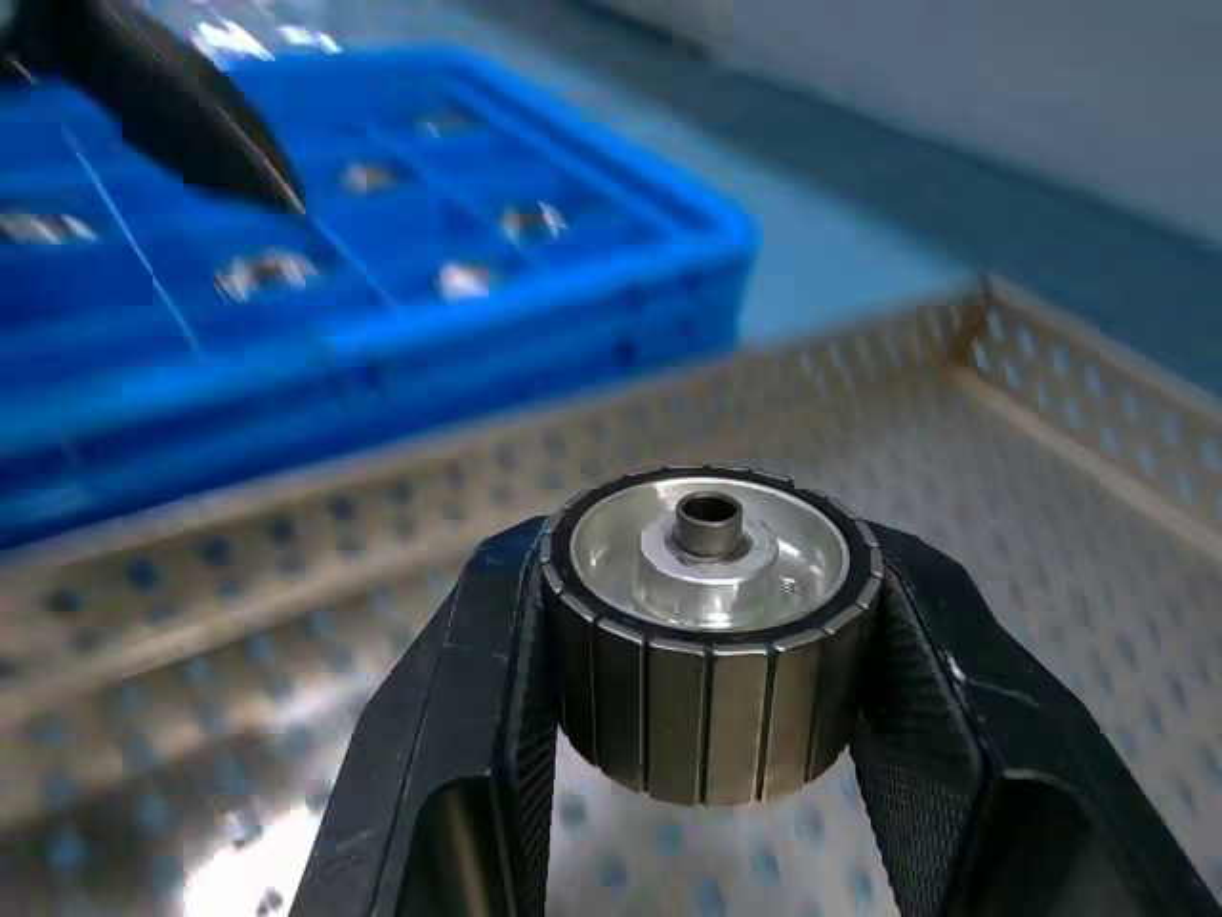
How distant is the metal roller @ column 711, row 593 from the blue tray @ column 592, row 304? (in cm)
That's roughly 17.0cm.

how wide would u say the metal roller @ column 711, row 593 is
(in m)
Looks like 0.030m.

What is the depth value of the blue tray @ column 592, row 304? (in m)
0.230m from the camera.

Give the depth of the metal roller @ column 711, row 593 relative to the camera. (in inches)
It's about 2.8in away.

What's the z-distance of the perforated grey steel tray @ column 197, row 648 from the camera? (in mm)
The perforated grey steel tray @ column 197, row 648 sits about 183mm away.

